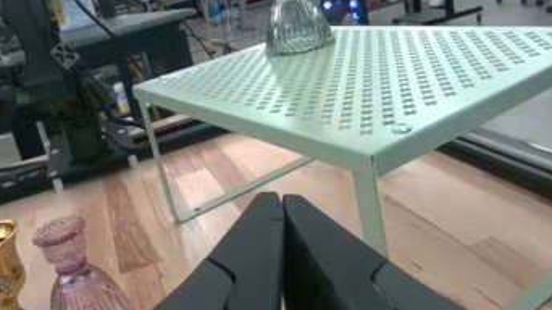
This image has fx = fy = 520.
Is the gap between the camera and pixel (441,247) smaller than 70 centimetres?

Yep.

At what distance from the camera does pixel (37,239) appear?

Maybe 36.6 centimetres.

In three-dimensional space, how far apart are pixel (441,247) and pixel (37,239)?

Somewhere around 30.4 centimetres.

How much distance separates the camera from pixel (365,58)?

The camera is 41.1 centimetres from pixel (365,58).

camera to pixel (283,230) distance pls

Looks like 8.7 centimetres.

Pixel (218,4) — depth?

Somewhere near 459.2 centimetres.

